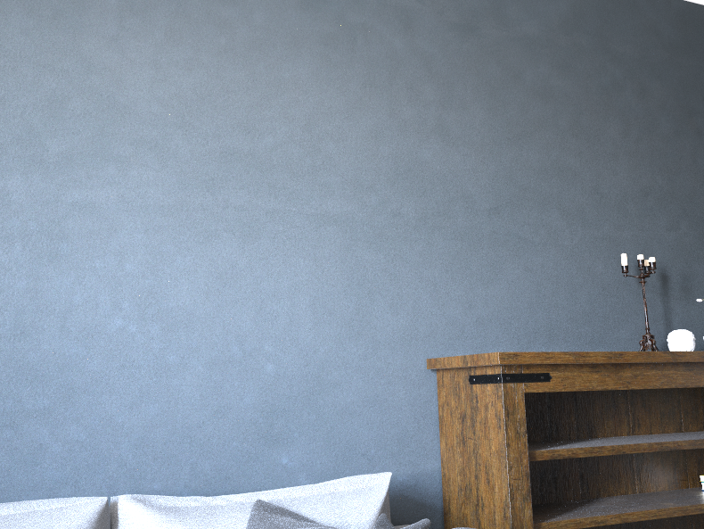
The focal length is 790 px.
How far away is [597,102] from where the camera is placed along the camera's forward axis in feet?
11.8

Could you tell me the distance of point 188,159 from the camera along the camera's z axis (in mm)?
2711

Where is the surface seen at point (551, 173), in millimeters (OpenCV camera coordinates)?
(858, -392, 3417)

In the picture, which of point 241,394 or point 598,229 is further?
point 598,229

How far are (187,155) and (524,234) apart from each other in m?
1.43

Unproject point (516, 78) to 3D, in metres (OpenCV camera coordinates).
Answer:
(0.71, -0.81, 3.42)

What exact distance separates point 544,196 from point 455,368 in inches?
37.3

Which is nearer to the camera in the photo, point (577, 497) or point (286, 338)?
point (286, 338)

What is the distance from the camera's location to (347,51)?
3061mm

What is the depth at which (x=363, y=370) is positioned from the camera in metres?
2.88

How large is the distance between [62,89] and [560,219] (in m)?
2.05

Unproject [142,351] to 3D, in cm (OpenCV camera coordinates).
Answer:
(-68, 28, 254)

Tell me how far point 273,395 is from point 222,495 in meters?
0.36

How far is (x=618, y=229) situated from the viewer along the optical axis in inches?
139

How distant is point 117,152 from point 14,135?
0.32 m

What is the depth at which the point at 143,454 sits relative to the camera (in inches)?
98.3

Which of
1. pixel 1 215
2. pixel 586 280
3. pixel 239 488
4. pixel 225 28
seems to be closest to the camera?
pixel 1 215

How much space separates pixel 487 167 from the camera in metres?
3.27

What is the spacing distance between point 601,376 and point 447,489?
2.24 feet

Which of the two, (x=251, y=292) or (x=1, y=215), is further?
(x=251, y=292)

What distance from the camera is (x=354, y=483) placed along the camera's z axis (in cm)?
252

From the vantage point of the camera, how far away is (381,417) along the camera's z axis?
9.45ft

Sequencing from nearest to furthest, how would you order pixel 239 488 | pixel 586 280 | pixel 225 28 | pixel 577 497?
1. pixel 239 488
2. pixel 225 28
3. pixel 577 497
4. pixel 586 280
